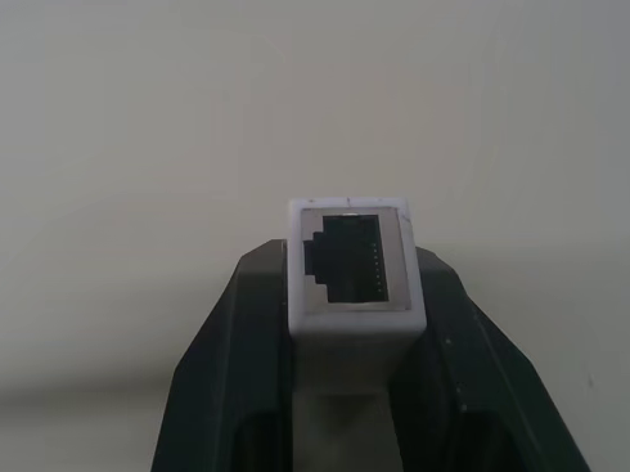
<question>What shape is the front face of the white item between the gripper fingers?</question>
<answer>Its front face is roughly square.</answer>
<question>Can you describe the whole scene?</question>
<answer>A small white connector with a network-style socket is held between two dark gripper fingers. The socket opening faces the camera and has a metallic surround. Behind it is a plain, pale surface with soft shadows.</answer>
<question>Guess how far the small coupler at (349,265) is from the lens. (Unit: centimetres) Number only.</question>
<answer>7.3</answer>
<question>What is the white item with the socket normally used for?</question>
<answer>It is normally used for plugging in a network cable.</answer>
